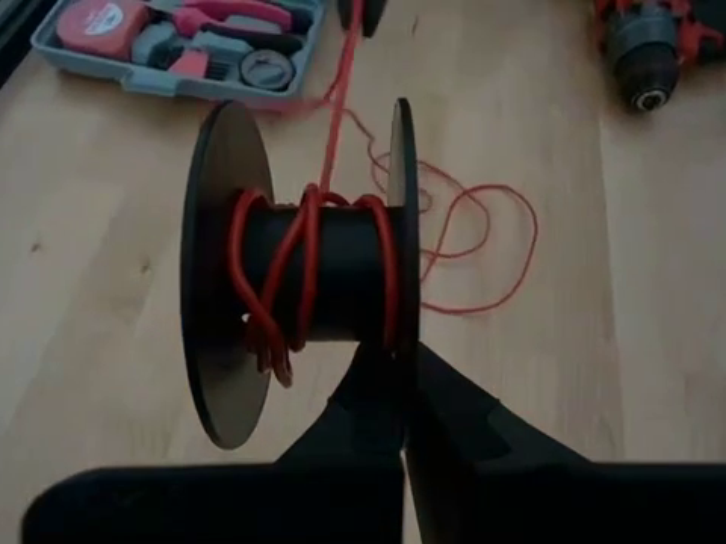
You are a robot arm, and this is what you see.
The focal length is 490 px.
Which is the more faraway one, the black spool seen at [295, 280] or the spot at [519, 351]? Use a full sentence. -> Comparing the black spool seen at [295, 280] with the spot at [519, 351], the object at greater depth is the spot at [519, 351].
I need the actual distance from the spot at [519, 351] to the black spool seen at [295, 280], not the on-screen one. Use a full sentence. -> The distance separating the spot at [519, 351] and the black spool seen at [295, 280] is roughly 24.2 centimetres.
Next: depth of the spot at [280, 139] minus depth of the spot at [437, 510]. Use a full sentence. -> Relative to the spot at [437, 510], the spot at [280, 139] is further back by 30.2 centimetres.
